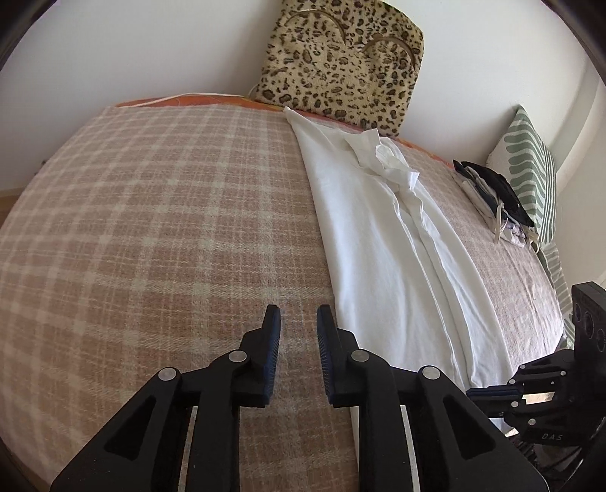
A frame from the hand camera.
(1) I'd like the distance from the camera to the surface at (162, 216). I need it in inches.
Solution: 6.8 inches
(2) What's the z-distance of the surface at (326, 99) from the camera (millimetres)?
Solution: 433 millimetres
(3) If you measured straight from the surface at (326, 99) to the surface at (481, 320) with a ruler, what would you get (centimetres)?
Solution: 48.8 centimetres
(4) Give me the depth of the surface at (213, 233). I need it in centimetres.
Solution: 17.8 centimetres
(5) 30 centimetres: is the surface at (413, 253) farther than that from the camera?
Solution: no
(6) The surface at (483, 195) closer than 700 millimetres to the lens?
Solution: yes
